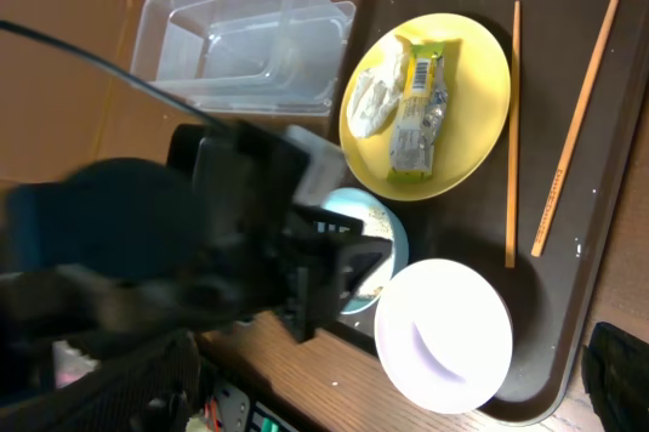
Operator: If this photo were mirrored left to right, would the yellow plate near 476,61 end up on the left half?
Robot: yes
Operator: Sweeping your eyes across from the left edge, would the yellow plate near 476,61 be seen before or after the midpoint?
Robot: after
